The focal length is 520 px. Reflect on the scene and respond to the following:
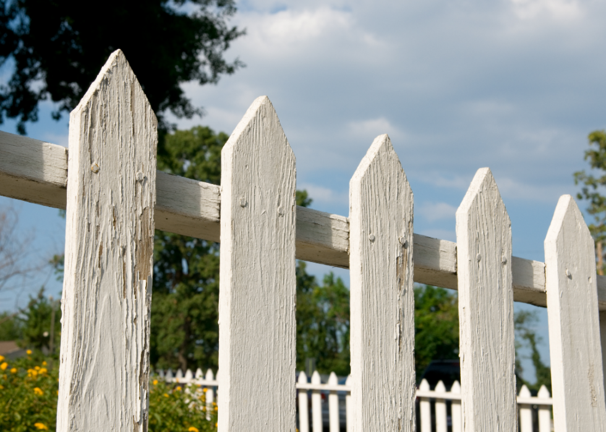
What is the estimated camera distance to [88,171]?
102 centimetres

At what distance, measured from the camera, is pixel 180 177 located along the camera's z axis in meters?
1.21

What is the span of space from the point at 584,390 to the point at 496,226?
0.66m

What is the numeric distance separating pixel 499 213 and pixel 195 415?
3446 millimetres

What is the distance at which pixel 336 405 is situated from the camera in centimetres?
647

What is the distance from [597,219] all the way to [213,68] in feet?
37.1

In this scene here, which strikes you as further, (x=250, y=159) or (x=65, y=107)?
(x=65, y=107)

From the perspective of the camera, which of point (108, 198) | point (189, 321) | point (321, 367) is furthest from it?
point (321, 367)

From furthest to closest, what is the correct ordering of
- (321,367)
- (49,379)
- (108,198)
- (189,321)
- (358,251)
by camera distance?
(321,367)
(189,321)
(49,379)
(358,251)
(108,198)

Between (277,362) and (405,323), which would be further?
(405,323)

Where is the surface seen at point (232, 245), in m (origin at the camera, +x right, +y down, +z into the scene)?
(-0.15, 0.07, 1.14)

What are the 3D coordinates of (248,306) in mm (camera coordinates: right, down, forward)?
(-120, 200, 1145)

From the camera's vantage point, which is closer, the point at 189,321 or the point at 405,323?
the point at 405,323

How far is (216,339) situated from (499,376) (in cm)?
1897

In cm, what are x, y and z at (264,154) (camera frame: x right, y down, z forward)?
(-9, -15, 124)

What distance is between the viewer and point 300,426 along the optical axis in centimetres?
682

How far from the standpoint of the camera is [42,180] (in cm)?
102

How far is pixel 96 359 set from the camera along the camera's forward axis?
0.98 m

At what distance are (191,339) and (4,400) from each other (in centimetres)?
1650

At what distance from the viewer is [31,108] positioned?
9.24 m

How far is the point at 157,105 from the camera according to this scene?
9766 mm

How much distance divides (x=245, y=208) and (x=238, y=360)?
333mm

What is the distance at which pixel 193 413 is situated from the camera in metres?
4.32
